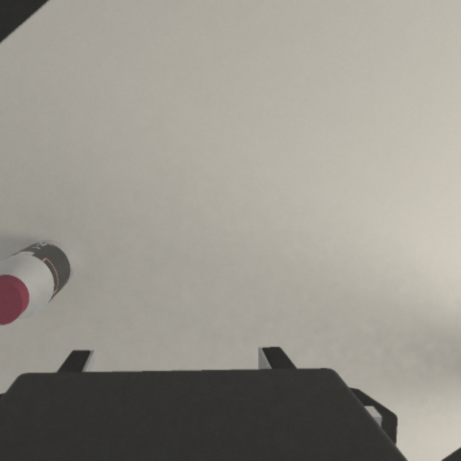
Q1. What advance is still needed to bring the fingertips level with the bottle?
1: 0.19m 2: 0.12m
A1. 2: 0.12m

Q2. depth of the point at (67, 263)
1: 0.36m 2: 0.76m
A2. 1: 0.36m

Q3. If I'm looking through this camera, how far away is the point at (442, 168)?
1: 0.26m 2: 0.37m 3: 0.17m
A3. 2: 0.37m

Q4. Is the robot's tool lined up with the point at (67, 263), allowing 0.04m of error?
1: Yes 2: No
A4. 2: No

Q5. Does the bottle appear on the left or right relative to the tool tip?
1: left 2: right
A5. 1: left

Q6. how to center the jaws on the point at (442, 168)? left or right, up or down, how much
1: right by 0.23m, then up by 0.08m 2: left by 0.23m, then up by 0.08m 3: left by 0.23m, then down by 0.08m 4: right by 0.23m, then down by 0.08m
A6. 1: right by 0.23m, then up by 0.08m

